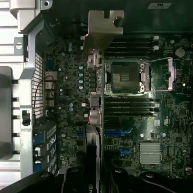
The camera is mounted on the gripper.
**Question:** Which sits closer to the camera, the gpu located at (93,136) or point (77,141), in this frame?
[1] point (77,141) [2] the gpu located at (93,136)
**Answer:** 2

**Question:** what is distance of point (178,172) to the camera
[1] 178 mm [2] 261 mm [3] 383 mm [4] 121 mm
**Answer:** 3

**Question:** Give the depth of point (191,106) relative to the camera.
[1] 1181 mm [2] 673 mm [3] 219 mm [4] 384 mm
**Answer:** 4

**Question:** Depth order question: does point (172,36) come after point (124,0) going away from the camera?
[1] Yes [2] No
**Answer:** 1

**Question:** I need the actual distance from the gpu located at (93,136) to point (172,36), not the on-screen one.
[1] 334 mm [2] 199 mm [3] 119 mm
**Answer:** 1

